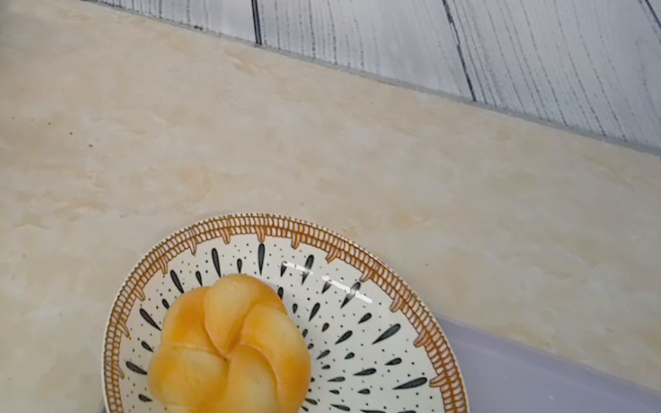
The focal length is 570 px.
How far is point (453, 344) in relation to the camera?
40.9cm

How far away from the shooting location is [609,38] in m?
0.577

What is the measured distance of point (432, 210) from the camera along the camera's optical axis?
0.485 meters

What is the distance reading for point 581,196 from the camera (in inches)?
21.39

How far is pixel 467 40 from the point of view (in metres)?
0.586

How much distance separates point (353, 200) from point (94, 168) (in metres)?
0.205

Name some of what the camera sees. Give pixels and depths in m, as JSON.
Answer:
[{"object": "patterned plate", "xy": [397, 319], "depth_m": 0.373}, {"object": "purple tray", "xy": [592, 407], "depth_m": 0.413}]

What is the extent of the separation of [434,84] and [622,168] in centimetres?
16.6

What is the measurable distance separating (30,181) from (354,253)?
0.239 meters

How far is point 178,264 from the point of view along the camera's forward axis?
0.352 m

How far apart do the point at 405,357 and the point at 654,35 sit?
1.240ft

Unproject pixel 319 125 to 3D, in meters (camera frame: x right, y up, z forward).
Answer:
(-0.013, 0.067, 0.516)

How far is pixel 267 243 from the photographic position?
0.383m

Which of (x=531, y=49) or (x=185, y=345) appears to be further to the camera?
(x=531, y=49)

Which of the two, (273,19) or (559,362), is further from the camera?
(273,19)

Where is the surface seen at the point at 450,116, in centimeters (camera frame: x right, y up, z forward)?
(10.2, 7.9, 57.2)

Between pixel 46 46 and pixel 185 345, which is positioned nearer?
pixel 185 345

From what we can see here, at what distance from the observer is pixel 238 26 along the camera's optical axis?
1.970 ft
